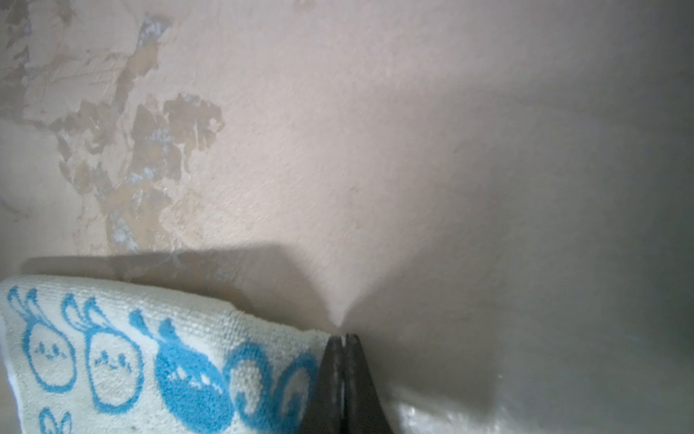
Is the surface at [305, 238] out past 4 centimetres from the camera? Reply YES or NO.
Answer: YES
Need depth of the surface at [559, 156] from the camera. Write numbers in words.
Answer: Eight centimetres
How far are the surface at [559, 156] and the surface at [305, 238] from each other? Write numbers in words.
Answer: Nine centimetres
How far does the surface at [54, 209] lie from the point of view of this shot? Write numbers in words.
Answer: Sixteen centimetres
hey which is further back, the surface at [393, 42] or the surface at [234, 199]
Answer: The surface at [234, 199]
How far off is the surface at [393, 42] from the surface at [166, 304]? Write numbers in words.
Answer: Fourteen centimetres
